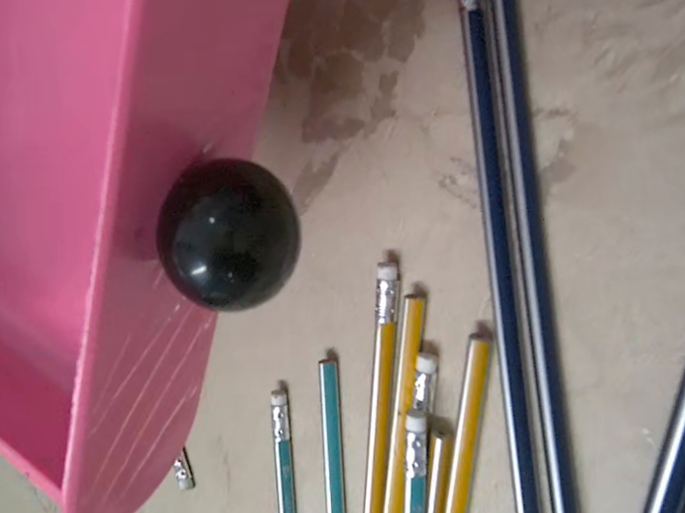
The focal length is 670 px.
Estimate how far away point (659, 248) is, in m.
0.173
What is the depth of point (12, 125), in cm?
20.4
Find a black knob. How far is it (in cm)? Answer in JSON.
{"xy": [230, 222], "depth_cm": 13.6}
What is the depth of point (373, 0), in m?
0.239
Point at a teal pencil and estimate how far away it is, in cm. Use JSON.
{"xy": [283, 412], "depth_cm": 29.6}
